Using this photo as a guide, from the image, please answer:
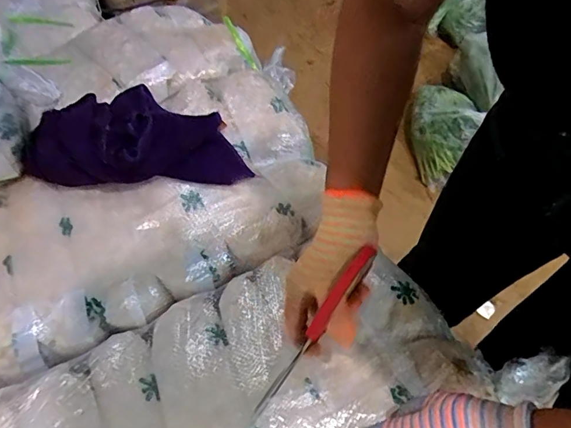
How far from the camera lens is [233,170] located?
551 millimetres

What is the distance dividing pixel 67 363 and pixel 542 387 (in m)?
0.476

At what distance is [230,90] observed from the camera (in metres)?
0.623

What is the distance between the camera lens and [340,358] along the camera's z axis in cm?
43.3

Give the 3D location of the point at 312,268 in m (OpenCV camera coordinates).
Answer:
(0.023, 0.047, 0.378)

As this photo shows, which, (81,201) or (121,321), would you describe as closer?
(121,321)

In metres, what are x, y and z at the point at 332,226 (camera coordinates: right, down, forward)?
(0.041, 0.011, 0.385)

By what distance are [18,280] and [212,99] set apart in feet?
1.071

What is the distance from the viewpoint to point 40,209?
1.731 ft

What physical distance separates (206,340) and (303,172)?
242 mm

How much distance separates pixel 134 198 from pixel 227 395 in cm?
26.1

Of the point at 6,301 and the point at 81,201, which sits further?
the point at 81,201

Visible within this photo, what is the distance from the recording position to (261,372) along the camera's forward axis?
0.423 m

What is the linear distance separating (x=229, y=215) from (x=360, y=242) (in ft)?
0.626

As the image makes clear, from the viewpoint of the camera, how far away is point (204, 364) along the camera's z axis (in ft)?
1.426

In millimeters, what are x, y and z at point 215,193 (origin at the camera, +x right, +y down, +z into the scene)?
(-84, -24, 531)

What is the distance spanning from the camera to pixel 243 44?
2.352 ft

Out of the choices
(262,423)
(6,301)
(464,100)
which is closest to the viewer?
(262,423)

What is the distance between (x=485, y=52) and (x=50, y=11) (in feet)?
4.042

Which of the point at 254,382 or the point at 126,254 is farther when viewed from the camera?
the point at 126,254

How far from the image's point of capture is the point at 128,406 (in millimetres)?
412

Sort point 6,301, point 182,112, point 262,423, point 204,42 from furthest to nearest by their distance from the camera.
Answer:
point 204,42
point 182,112
point 6,301
point 262,423

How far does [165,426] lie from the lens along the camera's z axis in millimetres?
401
